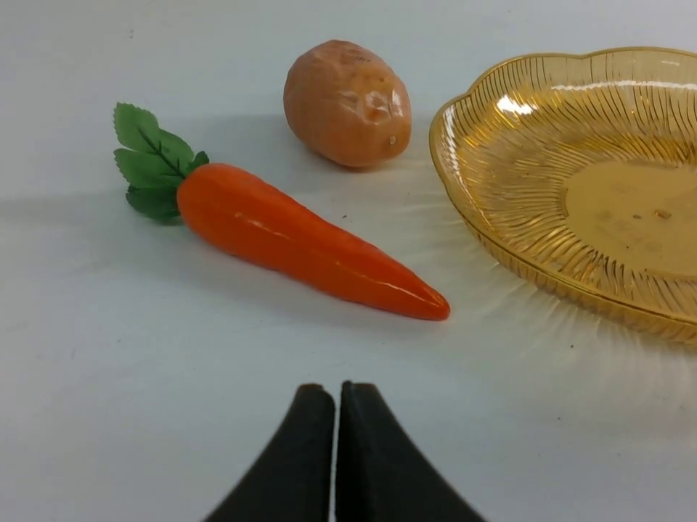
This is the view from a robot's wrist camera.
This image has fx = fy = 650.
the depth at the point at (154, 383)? 0.275 metres
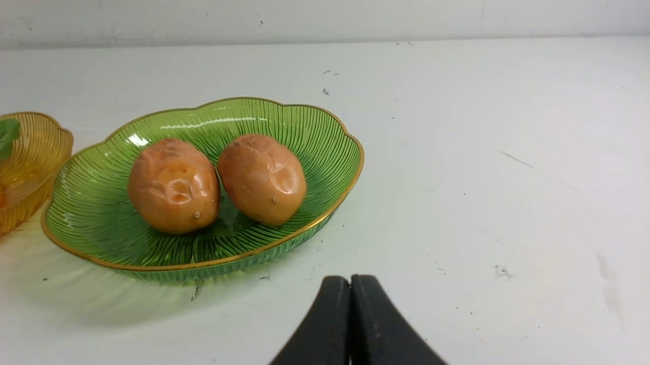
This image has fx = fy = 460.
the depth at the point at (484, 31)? 0.716 metres
